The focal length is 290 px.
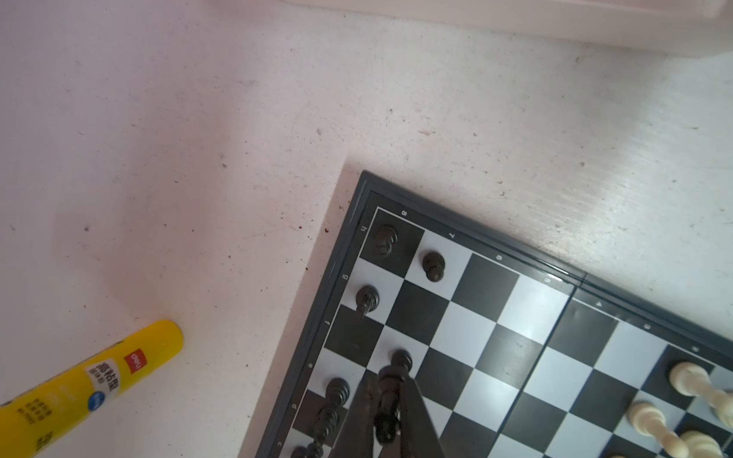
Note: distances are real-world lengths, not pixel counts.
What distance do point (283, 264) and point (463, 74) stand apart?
0.492ft

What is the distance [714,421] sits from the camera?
143 millimetres

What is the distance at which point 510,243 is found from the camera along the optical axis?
0.146 metres

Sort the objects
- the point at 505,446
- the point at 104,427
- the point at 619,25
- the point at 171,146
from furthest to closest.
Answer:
the point at 104,427, the point at 171,146, the point at 505,446, the point at 619,25

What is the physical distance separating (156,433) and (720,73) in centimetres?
40.7

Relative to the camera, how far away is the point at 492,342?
0.507 feet

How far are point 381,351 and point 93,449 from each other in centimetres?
24.3

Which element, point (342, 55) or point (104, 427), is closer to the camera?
point (342, 55)

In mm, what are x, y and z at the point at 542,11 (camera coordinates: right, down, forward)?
(77, -89, 124)

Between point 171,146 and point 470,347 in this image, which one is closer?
point 470,347

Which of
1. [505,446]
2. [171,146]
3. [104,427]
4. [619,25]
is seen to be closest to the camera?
[619,25]

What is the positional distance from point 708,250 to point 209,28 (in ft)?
1.010

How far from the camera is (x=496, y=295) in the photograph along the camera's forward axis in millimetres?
151

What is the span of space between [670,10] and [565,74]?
54 millimetres

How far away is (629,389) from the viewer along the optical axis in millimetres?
147

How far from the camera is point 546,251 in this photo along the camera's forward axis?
0.538 ft

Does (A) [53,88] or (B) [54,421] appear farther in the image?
(A) [53,88]

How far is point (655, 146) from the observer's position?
149 millimetres

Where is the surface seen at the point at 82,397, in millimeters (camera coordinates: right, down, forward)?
(-135, 75, 146)

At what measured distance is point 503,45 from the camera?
15.4 centimetres

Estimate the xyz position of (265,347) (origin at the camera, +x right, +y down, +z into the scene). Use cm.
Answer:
(-6.7, 7.4, 19.9)

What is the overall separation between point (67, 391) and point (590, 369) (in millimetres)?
259

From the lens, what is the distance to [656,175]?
151 millimetres
